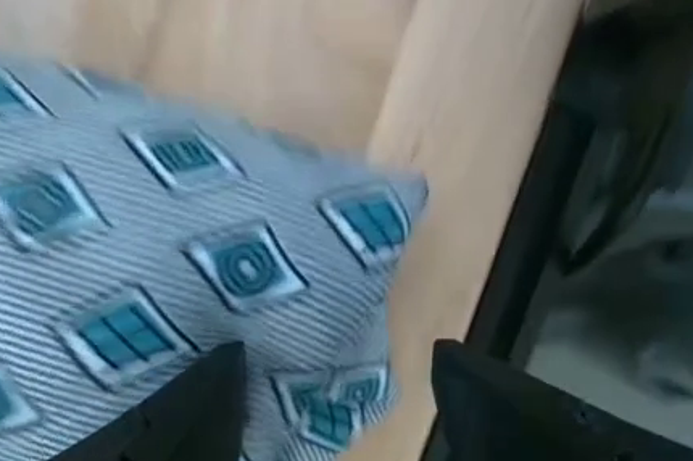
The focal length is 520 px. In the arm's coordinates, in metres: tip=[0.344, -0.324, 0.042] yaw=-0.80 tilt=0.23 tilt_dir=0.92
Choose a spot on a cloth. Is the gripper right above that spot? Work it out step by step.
Cloth: pixel (377, 221)
Spot straight below the gripper: (339, 348)
Offset right in the image ≈ 0.009 m
Offset up in the image ≈ 0.028 m
Image right, in the arm's axes = (cos(yaw), sin(yaw)) = (cos(-0.80), sin(-0.80)) = (0.697, -0.717)
Image up, in the arm's axes = (-sin(yaw), cos(yaw)) = (0.717, 0.697)
Move = offset right × image right + offset up × image up = 0.009 × (0.697, -0.717) + 0.028 × (0.717, 0.697) = (0.026, 0.013) m
Target = tip + move = (0.344, -0.324) + (0.026, 0.013) = (0.370, -0.311) m
Distance to move = √(0.026² + 0.013²) = 0.029 m
Lined up (within 0.02 m)? 0.029 ≥ 0.02, so no
